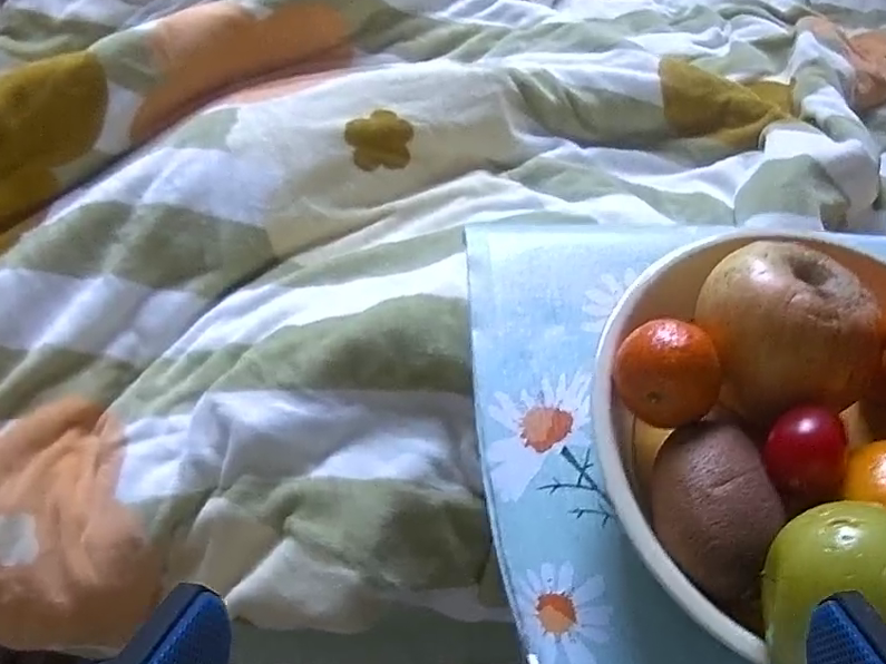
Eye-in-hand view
Filling the blank in 'the kiwi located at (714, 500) is to the ___ of the green apple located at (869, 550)', which word makes it false, right or left?
right
To push the green apple closer to the kiwi, which way in the camera image should the gripper shove it, right or left?
left
